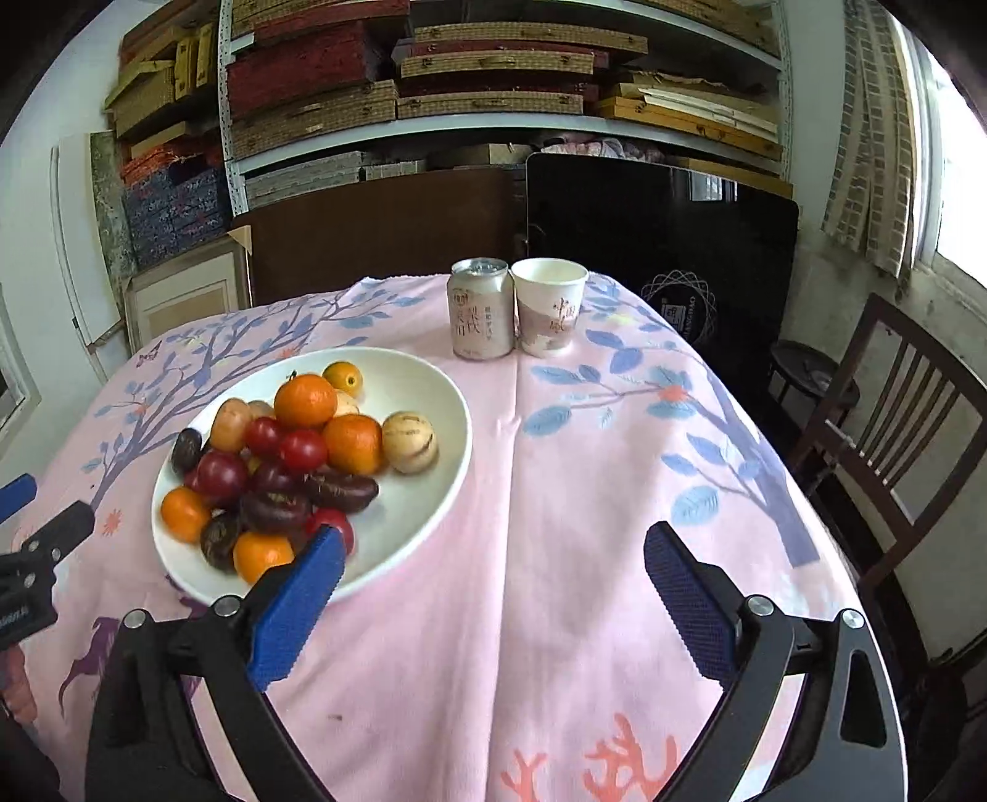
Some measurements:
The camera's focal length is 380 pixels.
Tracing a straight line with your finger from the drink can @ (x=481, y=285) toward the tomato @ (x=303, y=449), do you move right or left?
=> left
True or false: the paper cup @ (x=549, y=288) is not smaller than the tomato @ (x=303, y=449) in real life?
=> true
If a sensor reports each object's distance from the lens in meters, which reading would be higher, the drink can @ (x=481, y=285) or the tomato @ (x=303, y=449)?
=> the drink can
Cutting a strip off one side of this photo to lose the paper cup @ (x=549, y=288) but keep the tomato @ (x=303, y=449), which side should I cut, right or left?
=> right
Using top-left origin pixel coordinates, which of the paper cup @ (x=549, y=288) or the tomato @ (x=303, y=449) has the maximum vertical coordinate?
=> the tomato
